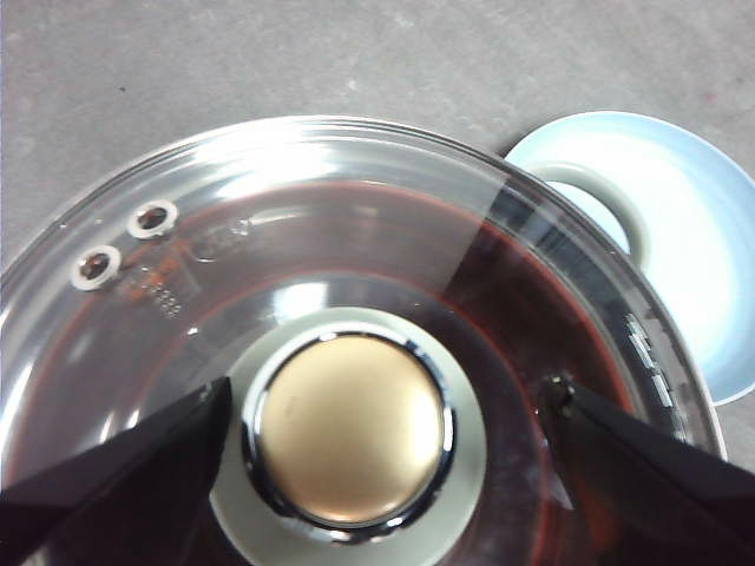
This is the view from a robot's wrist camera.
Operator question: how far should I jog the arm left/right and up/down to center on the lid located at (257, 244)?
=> Left 0.048 metres / up 0.016 metres.
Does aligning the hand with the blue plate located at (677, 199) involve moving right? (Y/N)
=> Y.
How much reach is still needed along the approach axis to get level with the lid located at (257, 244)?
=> 0.076 metres.
